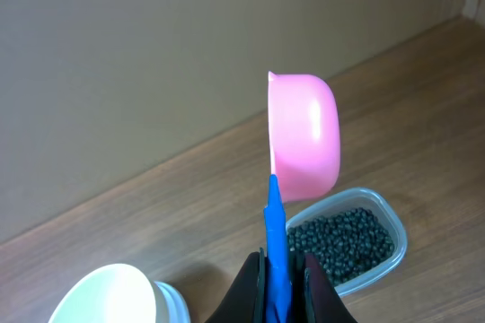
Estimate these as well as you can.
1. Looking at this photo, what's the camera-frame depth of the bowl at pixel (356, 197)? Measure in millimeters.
~411 millimeters
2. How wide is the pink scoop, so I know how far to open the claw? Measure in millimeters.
~32 millimeters
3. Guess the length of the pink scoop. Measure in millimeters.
~62 millimeters
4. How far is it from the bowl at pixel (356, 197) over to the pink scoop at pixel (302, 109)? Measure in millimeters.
~302 millimeters
